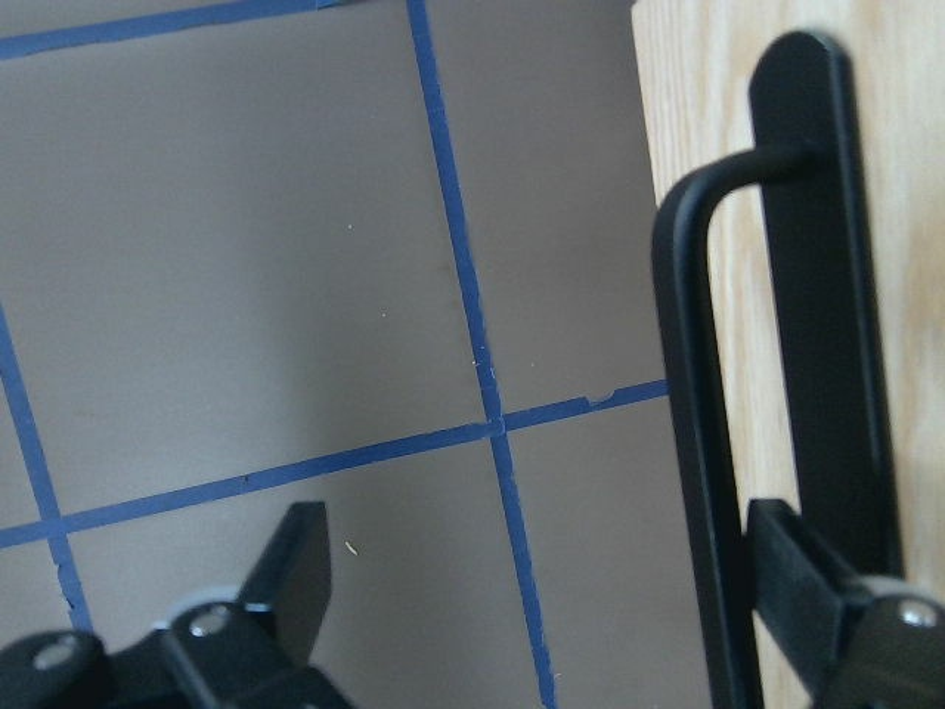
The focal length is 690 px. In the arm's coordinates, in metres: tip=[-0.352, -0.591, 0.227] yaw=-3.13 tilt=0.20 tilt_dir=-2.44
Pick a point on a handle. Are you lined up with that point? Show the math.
Handle: pixel (694, 370)
Where the gripper would land: (453, 389)
Gap right in the image ≈ 0.028 m
Gap up in the image ≈ 0.036 m
Image right, in the arm's axes = (cos(yaw), sin(yaw)) = (cos(-3.13), sin(-3.13)) = (-1.000, -0.012)
Image up, in the arm's axes = (-sin(yaw), cos(yaw)) = (0.012, -1.000)
Move = gap right * image right + gap up * image up = 0.028 * (-1.000, -0.012) + 0.036 * (0.012, -1.000) = (-0.028, -0.036) m
New position = tip + move = (-0.352, -0.591) + (-0.028, -0.036) = (-0.380, -0.627) m
Length of the move = sqrt((-0.028)^2 + (-0.036)^2) = 0.046 m
Lined up (within 0.02 m)? 0.046 >= 0.02, so no
